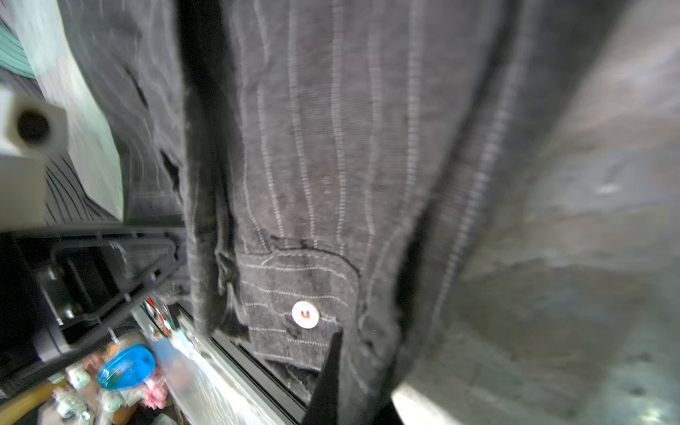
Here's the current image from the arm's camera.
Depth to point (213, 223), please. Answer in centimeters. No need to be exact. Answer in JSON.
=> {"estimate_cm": 11}
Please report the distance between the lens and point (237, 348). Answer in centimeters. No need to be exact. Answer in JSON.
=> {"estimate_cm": 20}
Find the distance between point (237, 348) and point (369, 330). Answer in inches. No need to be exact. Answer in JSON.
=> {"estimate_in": 7}
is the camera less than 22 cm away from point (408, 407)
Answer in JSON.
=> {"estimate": true}
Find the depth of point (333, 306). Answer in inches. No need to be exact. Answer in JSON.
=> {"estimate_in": 4}
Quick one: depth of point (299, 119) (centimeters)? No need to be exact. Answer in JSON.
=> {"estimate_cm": 7}
